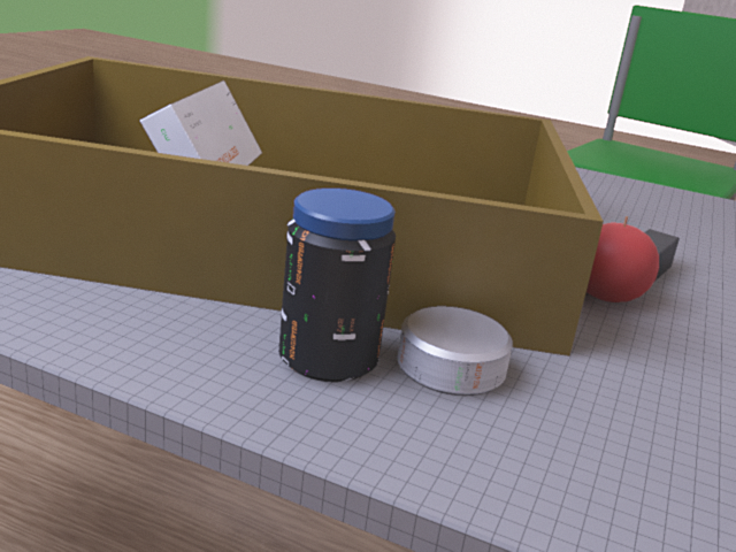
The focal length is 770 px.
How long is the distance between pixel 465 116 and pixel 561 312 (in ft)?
1.33

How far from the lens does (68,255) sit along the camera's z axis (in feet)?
2.16

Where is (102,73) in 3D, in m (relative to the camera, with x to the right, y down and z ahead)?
(-0.342, -0.262, 0.990)

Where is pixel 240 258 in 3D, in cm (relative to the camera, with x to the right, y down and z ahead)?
(-10.6, -1.5, 64.1)

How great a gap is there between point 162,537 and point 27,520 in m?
0.22

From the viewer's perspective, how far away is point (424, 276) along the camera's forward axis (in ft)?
2.06

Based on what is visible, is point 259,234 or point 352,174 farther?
point 352,174

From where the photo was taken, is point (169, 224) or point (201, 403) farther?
point (169, 224)

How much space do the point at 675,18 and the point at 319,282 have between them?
1.98 m

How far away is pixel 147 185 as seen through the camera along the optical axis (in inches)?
24.62

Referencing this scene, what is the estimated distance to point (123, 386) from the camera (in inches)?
20.62

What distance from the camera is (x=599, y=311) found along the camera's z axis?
733mm

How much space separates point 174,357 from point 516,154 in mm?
563

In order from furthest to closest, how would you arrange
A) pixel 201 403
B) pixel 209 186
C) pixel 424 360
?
pixel 209 186 → pixel 424 360 → pixel 201 403

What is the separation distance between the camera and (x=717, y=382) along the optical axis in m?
0.63

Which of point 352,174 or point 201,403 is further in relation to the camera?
point 352,174

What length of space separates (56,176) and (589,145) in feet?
6.09

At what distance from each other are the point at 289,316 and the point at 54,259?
0.24m

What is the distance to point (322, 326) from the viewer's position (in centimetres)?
53.5

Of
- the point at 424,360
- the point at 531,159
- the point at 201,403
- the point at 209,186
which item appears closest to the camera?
the point at 201,403

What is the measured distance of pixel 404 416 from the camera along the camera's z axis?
53.0cm

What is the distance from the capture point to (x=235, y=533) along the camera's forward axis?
127.9 centimetres

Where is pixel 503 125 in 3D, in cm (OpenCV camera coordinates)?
(16.9, -18.7, 95.7)
